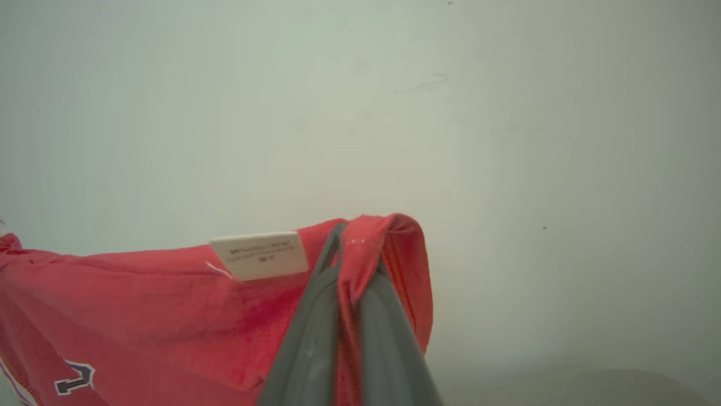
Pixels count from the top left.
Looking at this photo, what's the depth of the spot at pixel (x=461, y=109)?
~16.4 in.

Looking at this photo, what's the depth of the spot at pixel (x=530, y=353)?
~22.1 in.

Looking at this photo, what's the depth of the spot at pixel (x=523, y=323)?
~21.7 in.

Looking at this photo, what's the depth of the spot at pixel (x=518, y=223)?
~20.1 in.

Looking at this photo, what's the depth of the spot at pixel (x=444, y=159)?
~18.1 in.

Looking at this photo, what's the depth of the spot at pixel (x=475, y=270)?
~21.7 in.

